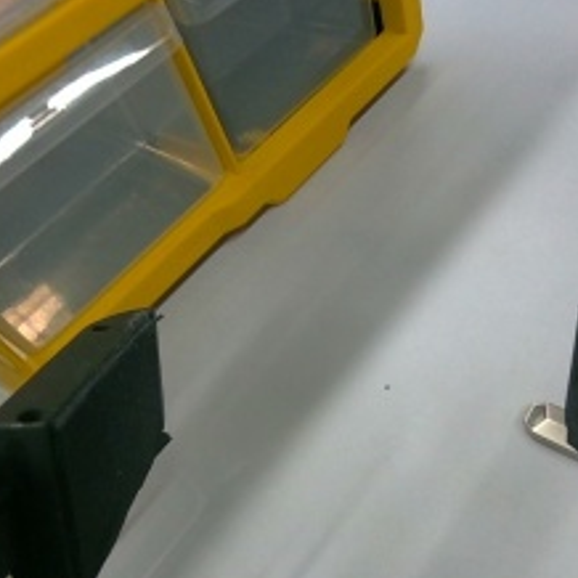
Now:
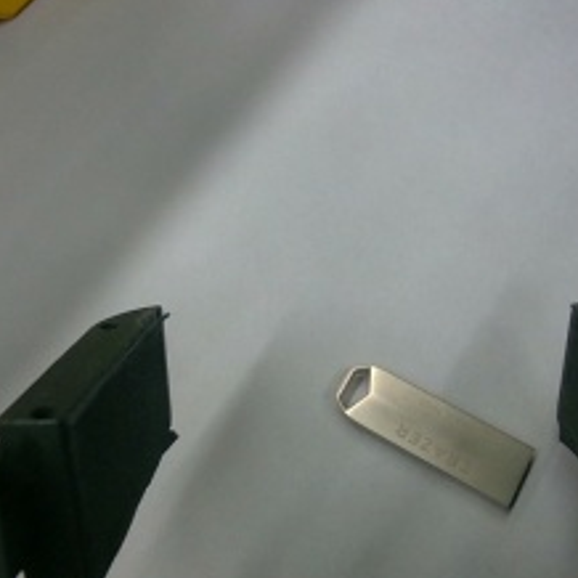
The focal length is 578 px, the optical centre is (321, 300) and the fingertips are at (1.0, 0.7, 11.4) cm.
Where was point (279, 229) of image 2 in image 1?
[472, 324]
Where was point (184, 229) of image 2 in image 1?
[408, 326]
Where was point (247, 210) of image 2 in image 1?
[450, 314]
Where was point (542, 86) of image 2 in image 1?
out of view
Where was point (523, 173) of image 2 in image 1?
out of view
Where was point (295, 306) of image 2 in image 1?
[488, 369]
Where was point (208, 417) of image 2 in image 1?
[434, 437]
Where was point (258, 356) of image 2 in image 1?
[466, 399]
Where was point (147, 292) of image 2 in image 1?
[387, 364]
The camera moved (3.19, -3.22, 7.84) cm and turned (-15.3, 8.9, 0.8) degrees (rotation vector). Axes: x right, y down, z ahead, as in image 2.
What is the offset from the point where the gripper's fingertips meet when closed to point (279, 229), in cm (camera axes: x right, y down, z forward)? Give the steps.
In image 1: (472, 324)
Lens distortion: small
With the camera's turn undone = (472, 324) rotated by (15.3, -8.9, -0.8) degrees = (380, 167)
Shift in x = 380 - 279 = 101 px
Pixels from centre = 380 - 321 = 59 px
Depth = (focal length * move right - pixels from centre * move ahead) / shift = (578 * 3.19 - 59 * 7.84) / 101 = (1843.82 - 462.56) / 101 = 1381.26 / 101 = 13.7 cm
Right of the camera = (x - centre x) * depth / focal length = (279 - 321) * 13.7 / 578 = -1.0 cm
Down from the camera = (y - centre y) * depth / focal length = (229 - 300) * 13.7 / 578 = -1.7 cm
From the fingertips = (right, down, depth) - fingertips = (-1.0, -1.7, 13.7) - (1.0, 0.7, 11.4) = (-2.0, -2.4, 2.3) cm
Would closing now pinch that exact spot? no
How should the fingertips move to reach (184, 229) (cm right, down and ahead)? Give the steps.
In image 1: (408, 326)
Lens distortion: small
With the camera's turn undone = (408, 326) rotated by (15.3, -8.9, -0.8) degrees = (317, 169)
Shift in x = 317 - 184 = 133 px
Pixels from centre = 317 - 321 = -4 px
Depth = (focal length * move right - pixels from centre * move ahead) / shift = (578 * 3.19 - (-4) * 7.84) / 133 = (1843.82 - (-31.36)) / 133 = 1875.18 / 133 = 14.1 cm
Right of the camera = (x - centre x) * depth / focal length = (184 - 321) * 14.1 / 578 = -3.3 cm
Down from the camera = (y - centre y) * depth / focal length = (229 - 300) * 14.1 / 578 = -1.7 cm
From the fingertips = (right, down, depth) - fingertips = (-3.3, -1.7, 14.1) - (1.0, 0.7, 11.4) = (-4.3, -2.4, 2.7) cm
Would closing now pinch that exact spot? no
